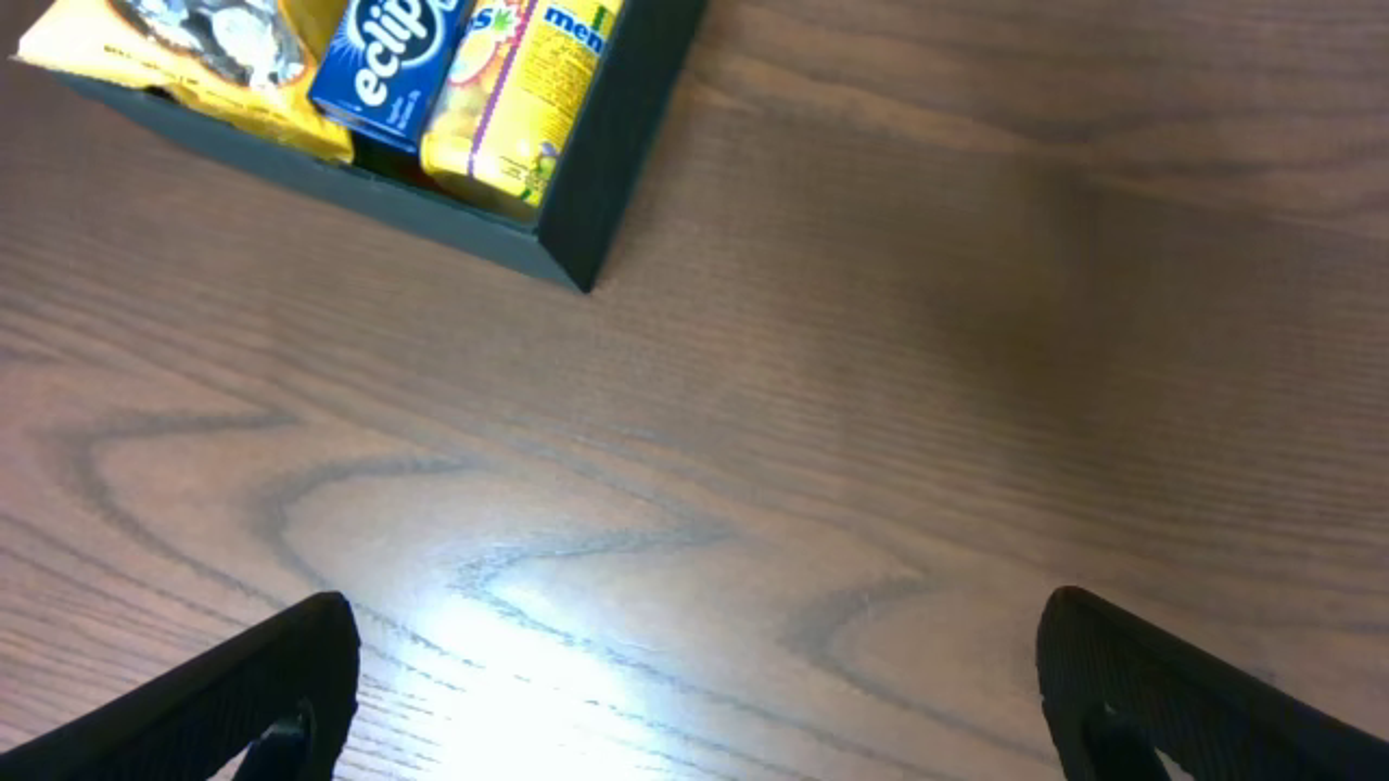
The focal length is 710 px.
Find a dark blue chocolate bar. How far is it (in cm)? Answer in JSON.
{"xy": [383, 72], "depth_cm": 22.9}
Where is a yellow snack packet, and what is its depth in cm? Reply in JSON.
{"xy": [532, 46], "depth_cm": 22.9}
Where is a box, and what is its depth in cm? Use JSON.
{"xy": [552, 248], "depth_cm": 23.8}
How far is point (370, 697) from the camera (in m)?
0.288
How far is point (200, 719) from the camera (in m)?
0.069
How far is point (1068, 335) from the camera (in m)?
0.287
